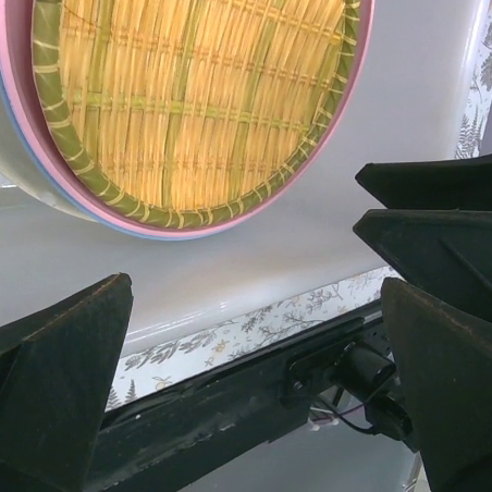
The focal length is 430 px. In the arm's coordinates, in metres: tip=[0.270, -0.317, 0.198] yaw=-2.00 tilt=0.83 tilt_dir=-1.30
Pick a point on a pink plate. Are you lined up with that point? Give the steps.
Pink plate: pixel (12, 8)
Going straight down, the gripper lands at: (142, 219)
Gap right in the picture ≈ -0.046 m
Gap up in the picture ≈ 0.090 m
Picture right, in the arm's axes = (cos(yaw), sin(yaw)) = (cos(-2.00), sin(-2.00)) = (-0.416, -0.909)
Picture up, in the arm's axes = (-sin(yaw), cos(yaw)) = (0.909, -0.416)
Move = gap right * picture right + gap up * picture up = -0.046 * (-0.416, -0.909) + 0.090 * (0.909, -0.416) = (0.101, 0.004) m
Goal = tip + move = (0.270, -0.317) + (0.101, 0.004) = (0.371, -0.313) m
Distance to move = sqrt(0.101^2 + 0.004^2) = 0.101 m
Lined up (within 0.02 m)? 0.101 >= 0.02, so no
